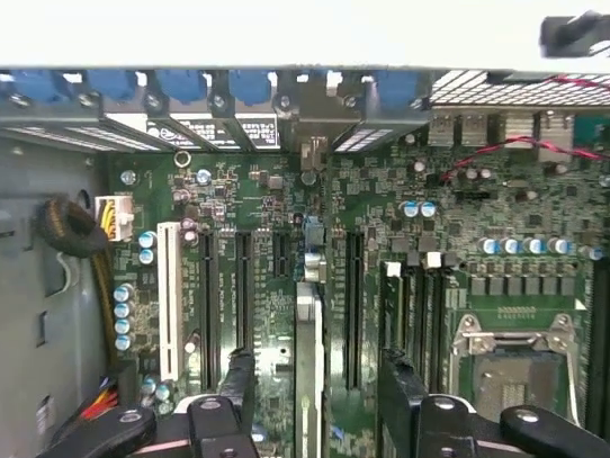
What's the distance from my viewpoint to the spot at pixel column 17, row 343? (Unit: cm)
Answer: approx. 17 cm
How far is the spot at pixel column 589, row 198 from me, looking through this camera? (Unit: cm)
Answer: approx. 25 cm
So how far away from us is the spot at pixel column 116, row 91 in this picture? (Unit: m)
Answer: approx. 0.13 m
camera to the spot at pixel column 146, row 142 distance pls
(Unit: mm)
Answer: approx. 201 mm
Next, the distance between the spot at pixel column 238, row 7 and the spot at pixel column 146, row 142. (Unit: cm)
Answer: approx. 12 cm
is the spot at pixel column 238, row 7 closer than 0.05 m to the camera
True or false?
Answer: false
